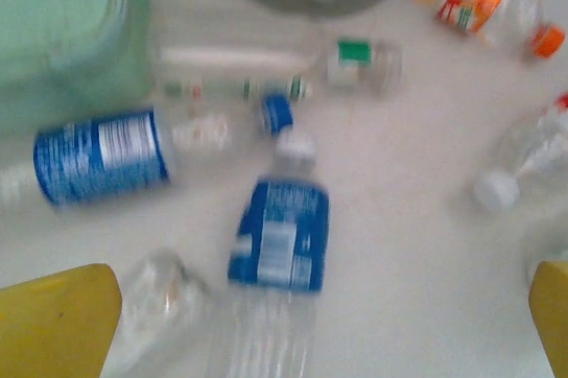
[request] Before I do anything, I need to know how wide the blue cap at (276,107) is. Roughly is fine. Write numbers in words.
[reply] two centimetres
